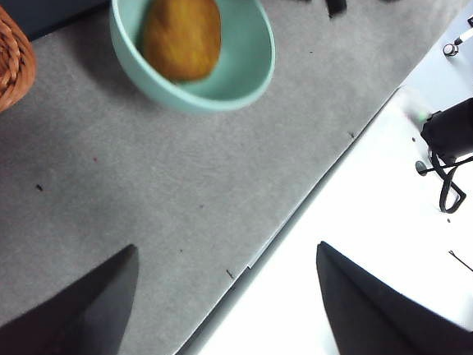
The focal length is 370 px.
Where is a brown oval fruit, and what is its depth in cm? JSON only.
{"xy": [181, 39], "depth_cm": 27.6}
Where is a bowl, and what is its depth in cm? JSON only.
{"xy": [240, 79], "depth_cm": 31.0}
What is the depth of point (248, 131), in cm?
36.1
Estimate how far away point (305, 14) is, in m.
0.45
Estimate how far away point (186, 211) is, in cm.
30.7
